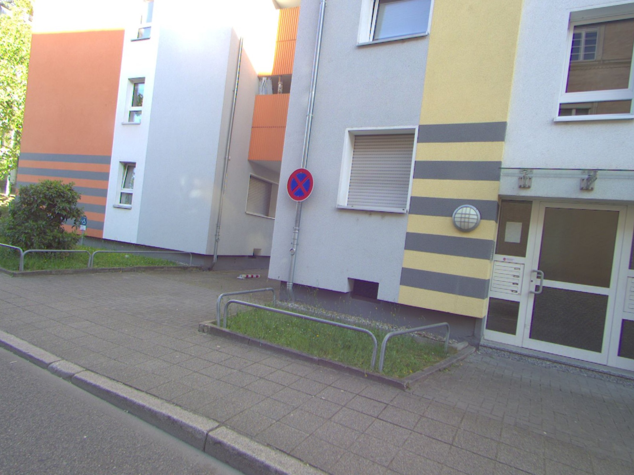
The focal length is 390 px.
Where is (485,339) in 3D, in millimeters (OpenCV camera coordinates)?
(2593, 1520, 6093)

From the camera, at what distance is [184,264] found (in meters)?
12.1

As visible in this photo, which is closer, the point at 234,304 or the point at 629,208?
the point at 629,208

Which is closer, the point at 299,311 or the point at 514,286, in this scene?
the point at 514,286

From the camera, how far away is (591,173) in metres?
5.20

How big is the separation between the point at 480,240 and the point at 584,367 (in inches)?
80.3

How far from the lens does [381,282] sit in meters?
6.51

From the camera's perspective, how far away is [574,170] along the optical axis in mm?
5409

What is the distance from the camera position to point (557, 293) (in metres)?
5.70

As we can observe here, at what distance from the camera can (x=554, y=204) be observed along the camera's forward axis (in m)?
5.83

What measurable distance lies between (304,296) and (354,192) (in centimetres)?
207

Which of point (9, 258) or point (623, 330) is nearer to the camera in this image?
point (623, 330)

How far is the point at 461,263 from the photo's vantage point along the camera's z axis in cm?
596

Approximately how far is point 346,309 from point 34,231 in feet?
24.4

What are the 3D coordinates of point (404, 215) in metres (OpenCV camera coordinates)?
(1.41, -0.34, 6.40)

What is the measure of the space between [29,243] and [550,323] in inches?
419

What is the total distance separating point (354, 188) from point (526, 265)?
3.00 m

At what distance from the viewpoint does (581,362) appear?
5451 millimetres

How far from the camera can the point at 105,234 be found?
13.5 metres

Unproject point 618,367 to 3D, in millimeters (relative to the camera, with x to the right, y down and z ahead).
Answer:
(4047, 1683, 5369)

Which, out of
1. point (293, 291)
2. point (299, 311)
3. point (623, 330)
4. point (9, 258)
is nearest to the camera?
point (623, 330)

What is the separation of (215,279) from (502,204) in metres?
7.29

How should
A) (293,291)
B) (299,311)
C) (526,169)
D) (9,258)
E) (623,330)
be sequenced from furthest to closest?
(9,258) → (293,291) → (299,311) → (623,330) → (526,169)
